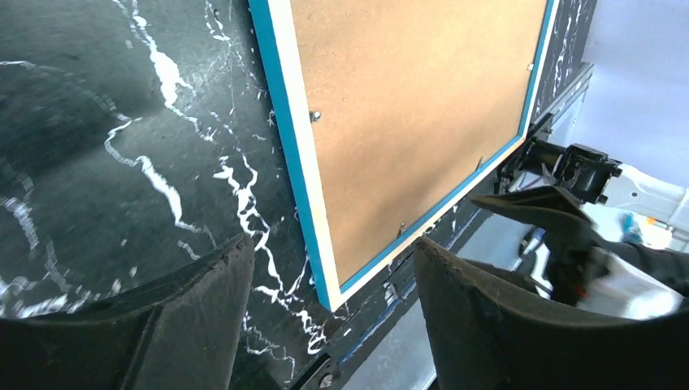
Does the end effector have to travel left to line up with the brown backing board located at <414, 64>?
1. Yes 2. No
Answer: 2. No
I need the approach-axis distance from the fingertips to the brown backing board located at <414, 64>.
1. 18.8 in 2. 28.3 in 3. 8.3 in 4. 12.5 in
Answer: 3. 8.3 in
